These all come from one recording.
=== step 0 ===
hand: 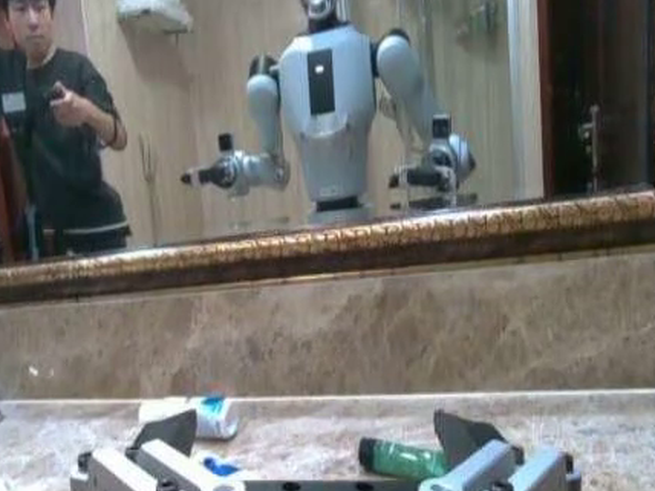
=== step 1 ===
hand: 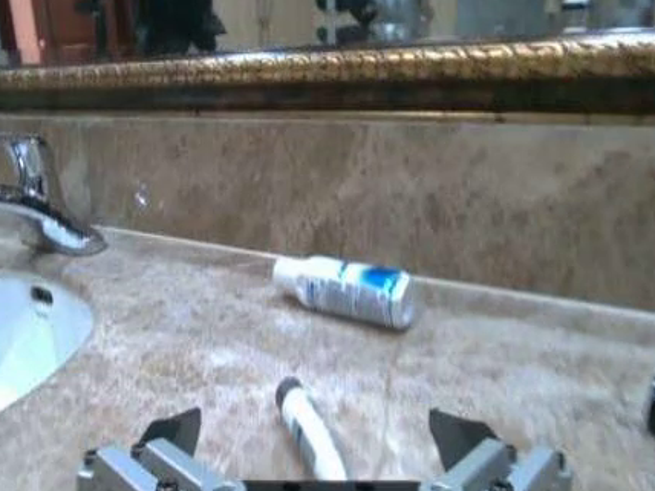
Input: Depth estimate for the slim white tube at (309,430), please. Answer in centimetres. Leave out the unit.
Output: 30.7
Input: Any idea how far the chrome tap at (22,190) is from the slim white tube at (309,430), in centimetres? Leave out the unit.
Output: 50.6
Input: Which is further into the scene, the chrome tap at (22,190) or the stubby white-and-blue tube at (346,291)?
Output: chrome tap
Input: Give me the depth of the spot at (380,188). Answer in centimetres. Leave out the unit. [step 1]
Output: 53.1
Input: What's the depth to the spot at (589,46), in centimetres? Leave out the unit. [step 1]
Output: 41.9
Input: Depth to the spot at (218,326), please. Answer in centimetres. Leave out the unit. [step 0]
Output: 71.0
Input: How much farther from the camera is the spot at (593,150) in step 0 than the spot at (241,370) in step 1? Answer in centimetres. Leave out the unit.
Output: 116.6
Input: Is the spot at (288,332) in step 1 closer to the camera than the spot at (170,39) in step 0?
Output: yep
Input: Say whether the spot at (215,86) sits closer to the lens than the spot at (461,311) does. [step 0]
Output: nope
